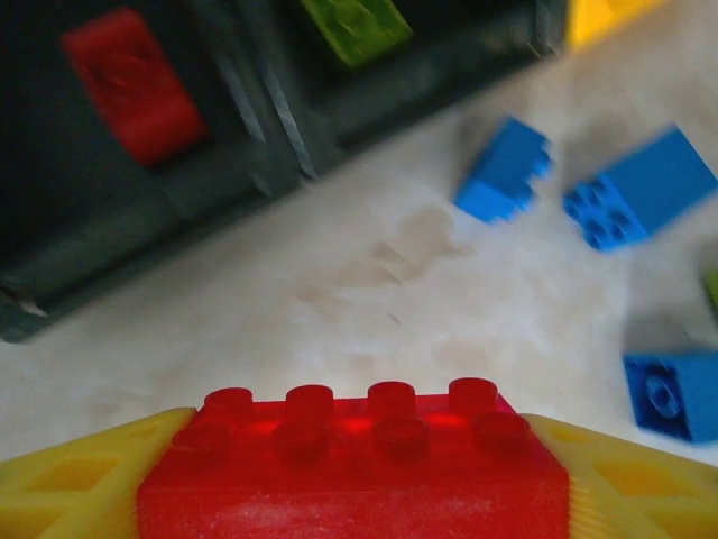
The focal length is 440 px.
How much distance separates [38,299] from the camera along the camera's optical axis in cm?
15.0

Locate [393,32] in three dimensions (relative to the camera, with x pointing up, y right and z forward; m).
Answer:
(0.100, 0.017, 0.181)

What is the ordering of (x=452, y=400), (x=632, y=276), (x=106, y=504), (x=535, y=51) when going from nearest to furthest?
1. (x=106, y=504)
2. (x=452, y=400)
3. (x=535, y=51)
4. (x=632, y=276)

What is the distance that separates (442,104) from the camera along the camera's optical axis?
170 millimetres

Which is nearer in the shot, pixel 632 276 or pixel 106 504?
pixel 106 504

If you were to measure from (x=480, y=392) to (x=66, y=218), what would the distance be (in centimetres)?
18.5

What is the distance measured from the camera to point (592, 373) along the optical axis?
0.190m

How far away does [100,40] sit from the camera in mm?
177

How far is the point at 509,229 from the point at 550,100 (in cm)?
6.7

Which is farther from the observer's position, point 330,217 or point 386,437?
point 330,217

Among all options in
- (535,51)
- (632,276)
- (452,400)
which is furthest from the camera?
(632,276)

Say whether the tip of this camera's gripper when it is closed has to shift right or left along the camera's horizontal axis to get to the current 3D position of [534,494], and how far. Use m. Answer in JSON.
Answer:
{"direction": "right", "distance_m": 0.026}

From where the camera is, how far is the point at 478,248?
7.71 inches

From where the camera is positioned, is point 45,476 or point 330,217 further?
point 330,217

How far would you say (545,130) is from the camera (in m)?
0.205

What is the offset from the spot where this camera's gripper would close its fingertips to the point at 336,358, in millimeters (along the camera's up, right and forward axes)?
(-2, -7, 92)

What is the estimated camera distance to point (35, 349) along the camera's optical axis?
181 mm

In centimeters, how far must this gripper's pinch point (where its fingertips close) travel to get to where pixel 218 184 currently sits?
10.1

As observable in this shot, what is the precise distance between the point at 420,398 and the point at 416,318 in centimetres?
10.4

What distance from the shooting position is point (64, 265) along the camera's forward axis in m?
0.148

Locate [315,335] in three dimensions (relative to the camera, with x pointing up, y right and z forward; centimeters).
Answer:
(-2.6, -1.5, 18.7)

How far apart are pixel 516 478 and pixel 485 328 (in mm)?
130

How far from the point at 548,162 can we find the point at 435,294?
0.227ft

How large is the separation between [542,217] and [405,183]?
0.210 feet

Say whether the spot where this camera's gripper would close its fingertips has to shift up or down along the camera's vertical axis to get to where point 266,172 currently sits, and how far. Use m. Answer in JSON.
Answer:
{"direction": "up", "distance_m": 0.070}

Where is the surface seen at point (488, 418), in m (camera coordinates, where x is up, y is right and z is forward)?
(-0.025, 0.024, 0.076)

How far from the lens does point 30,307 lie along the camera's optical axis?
0.489 ft
